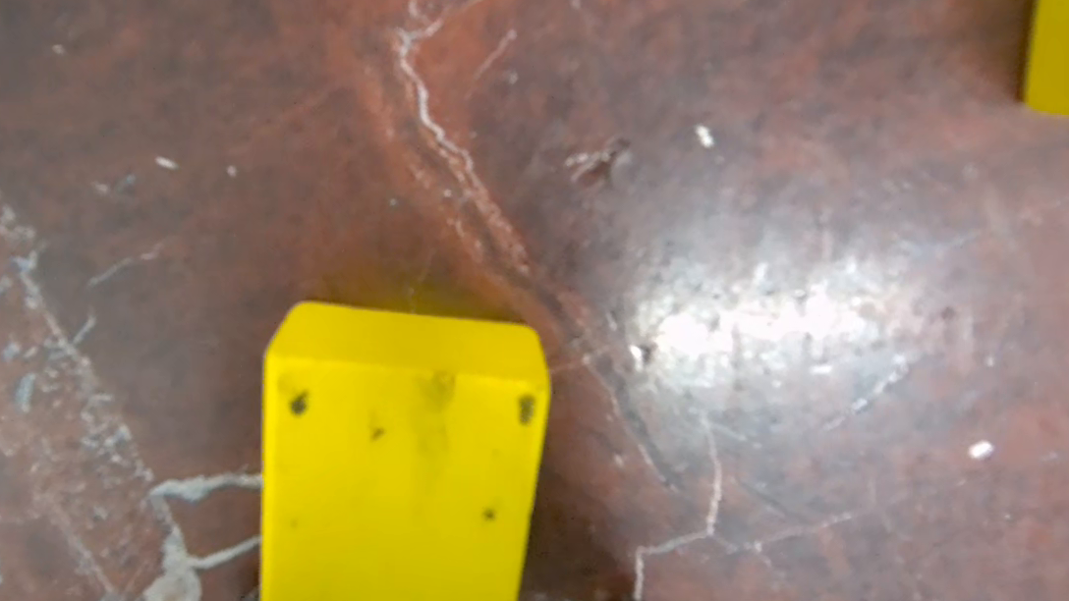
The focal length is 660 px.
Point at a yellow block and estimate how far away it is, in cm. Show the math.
Pixel: (405, 405)
Edges: (263, 546), (519, 573)
Apparent size = √((519 − 263)² + (573 − 546)²) = 257 px
Actual size ≈ 2.9 cm
Depth = focal length × actual size ÷ apparent size = 660 × 2.9 ÷ 257 = 7.4 cm
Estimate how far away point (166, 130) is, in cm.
7.7
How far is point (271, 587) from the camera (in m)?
0.08
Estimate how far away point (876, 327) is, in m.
0.08
